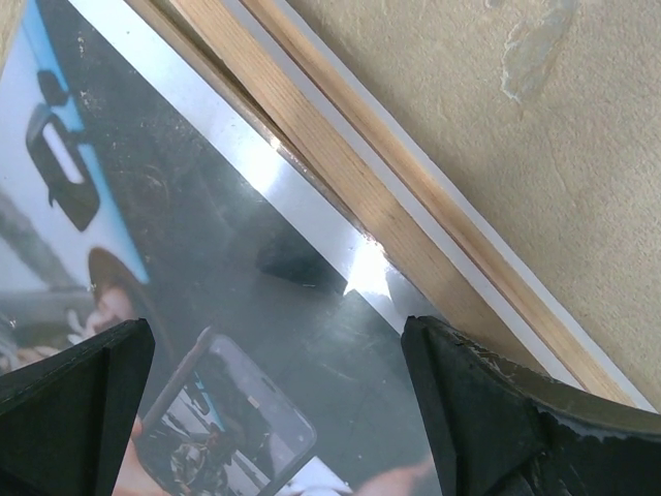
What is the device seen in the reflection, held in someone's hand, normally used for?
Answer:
It looks like a phone, which is normally used for calls, messages and taking pictures.
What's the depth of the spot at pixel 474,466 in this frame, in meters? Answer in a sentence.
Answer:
It's roughly 0.105 metres from the lens.
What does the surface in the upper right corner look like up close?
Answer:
It is a tan, speckled surface with a rough, grainy look and a paler scuffed patch.
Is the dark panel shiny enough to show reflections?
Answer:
Yes, it clearly reflects a hand and a handheld device.
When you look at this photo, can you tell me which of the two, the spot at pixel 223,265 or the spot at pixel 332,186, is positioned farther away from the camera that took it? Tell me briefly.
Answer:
The spot at pixel 223,265.
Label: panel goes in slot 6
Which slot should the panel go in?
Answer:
The panel should go in slot 6.
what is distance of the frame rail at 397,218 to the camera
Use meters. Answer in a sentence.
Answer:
It's 0.142 metres away.
